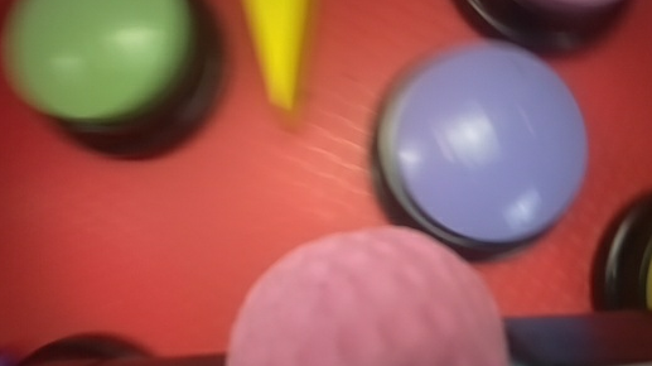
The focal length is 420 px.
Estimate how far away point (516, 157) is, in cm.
14.5
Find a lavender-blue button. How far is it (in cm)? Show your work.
Position in the image: (483, 145)
Opposite edges: (413, 75), (556, 218)
Size in the image = sqrt((556 - 413)^2 + (218 - 75)^2) = 202 px
Physical size ≈ 7.3 cm
Distance from the camera = focal length * physical size / size in the image = 420 * 7.3 / 202 = 15.2 cm
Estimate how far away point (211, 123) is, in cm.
17.9
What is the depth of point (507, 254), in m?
0.177
